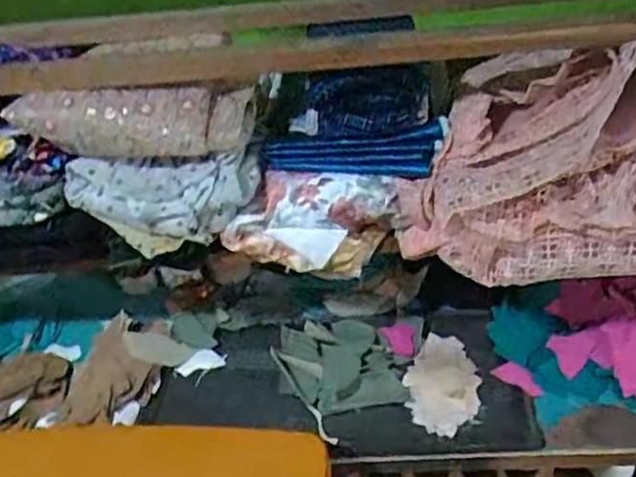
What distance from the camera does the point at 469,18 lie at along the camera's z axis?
0.77 m

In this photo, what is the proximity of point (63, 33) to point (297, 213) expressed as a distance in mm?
382

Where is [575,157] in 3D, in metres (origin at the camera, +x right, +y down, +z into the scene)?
(0.252, -0.080, 0.633)

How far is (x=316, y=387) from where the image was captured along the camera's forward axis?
0.89 m

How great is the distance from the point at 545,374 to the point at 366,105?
18.07 inches

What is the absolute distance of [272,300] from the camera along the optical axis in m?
1.11

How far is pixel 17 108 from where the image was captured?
656mm

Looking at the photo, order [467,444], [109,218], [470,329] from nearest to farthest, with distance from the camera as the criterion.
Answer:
[109,218] → [467,444] → [470,329]

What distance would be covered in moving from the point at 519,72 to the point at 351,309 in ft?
1.52

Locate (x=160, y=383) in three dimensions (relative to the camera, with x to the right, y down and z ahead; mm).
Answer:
(-225, 207, 944)

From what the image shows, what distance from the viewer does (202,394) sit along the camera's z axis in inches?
37.19

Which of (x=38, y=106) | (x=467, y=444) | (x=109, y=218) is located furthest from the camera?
(x=467, y=444)

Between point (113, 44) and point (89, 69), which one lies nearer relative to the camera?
point (89, 69)

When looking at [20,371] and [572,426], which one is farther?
[20,371]

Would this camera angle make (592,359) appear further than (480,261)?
Yes

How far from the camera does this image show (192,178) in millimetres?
704

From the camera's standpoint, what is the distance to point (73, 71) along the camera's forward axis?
68.6cm

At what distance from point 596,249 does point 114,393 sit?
2.184ft

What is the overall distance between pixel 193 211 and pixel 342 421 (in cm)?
34.8

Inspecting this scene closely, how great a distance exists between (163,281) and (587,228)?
71.3cm

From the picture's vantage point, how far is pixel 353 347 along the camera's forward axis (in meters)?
0.92

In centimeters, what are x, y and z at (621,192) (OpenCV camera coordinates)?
(30.7, -4.7, 65.3)

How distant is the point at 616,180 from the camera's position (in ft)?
2.18
